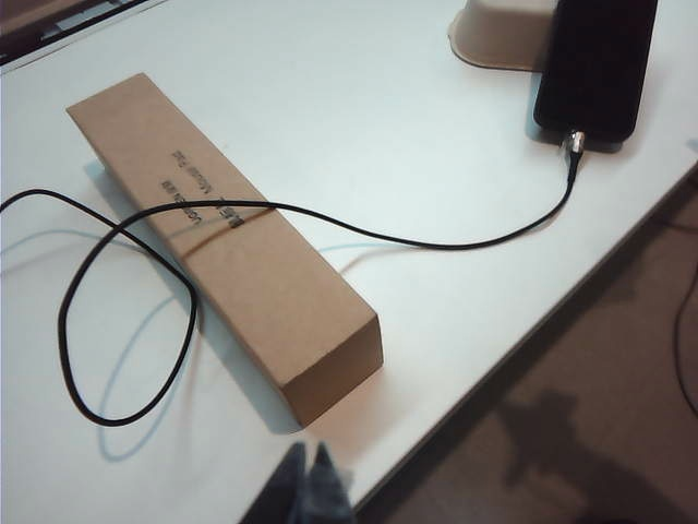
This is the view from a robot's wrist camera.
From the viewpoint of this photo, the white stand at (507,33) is 469 mm away.
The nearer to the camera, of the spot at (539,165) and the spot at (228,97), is the spot at (539,165).
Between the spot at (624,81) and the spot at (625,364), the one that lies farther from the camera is the spot at (625,364).
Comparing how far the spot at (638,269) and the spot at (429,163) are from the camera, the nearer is the spot at (429,163).
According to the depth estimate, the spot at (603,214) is 385 mm from the camera.
